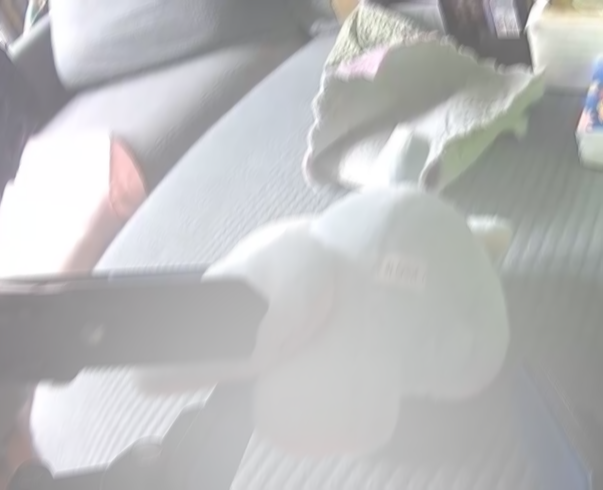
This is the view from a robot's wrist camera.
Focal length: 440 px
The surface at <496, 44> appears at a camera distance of 0.229 m.
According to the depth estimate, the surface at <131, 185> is 0.395 m from the camera.
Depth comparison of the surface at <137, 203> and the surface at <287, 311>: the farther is the surface at <137, 203>.
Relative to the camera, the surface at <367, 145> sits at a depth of 0.221 m.
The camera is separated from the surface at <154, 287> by 0.087 m.
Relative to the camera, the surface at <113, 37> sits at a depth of 0.601 m.
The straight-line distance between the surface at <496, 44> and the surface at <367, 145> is 0.111 m.
